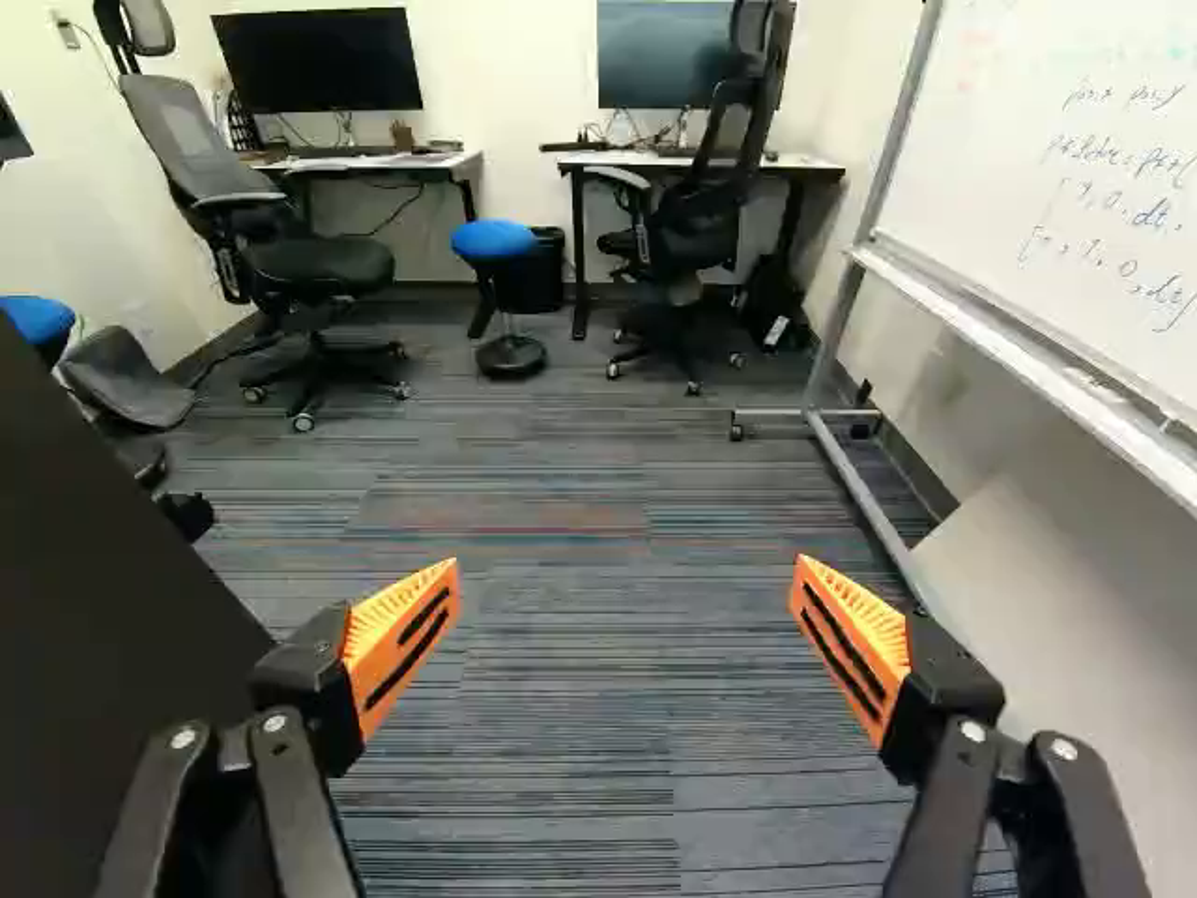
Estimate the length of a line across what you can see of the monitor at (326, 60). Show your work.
Actual size ≈ 80.2 cm
Edge pixels: (226, 64), (413, 58)
Size in pixels = √((413 - 226)² + (64 - 58)²) = 187 px
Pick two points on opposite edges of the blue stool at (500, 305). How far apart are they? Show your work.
Actual size ≈ 60.5 cm
Edge pixels: (494, 219), (505, 377)
Size in pixels = √((505 - 494)² + (377 - 219)²) = 158 px
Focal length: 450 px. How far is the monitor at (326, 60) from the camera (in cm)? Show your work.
Depth = focal length × actual size / size in pixels = 450 × 80.2 / 187 = 193.0 cm
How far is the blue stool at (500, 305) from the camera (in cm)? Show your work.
Depth = focal length × actual size / size in pixels = 450 × 60.5 / 158 = 172.3 cm
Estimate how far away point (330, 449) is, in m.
1.589
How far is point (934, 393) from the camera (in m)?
1.377
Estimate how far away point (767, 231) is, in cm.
242.4
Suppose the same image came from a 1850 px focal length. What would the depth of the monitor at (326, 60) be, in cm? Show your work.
Depth = focal length × actual size / size in pixels = 1850 × 80.2 / 187 = 793.4 cm
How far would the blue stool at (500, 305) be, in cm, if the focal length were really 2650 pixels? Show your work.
Depth = focal length × actual size / size in pixels = 2650 × 60.5 / 158 = 1014.7 cm
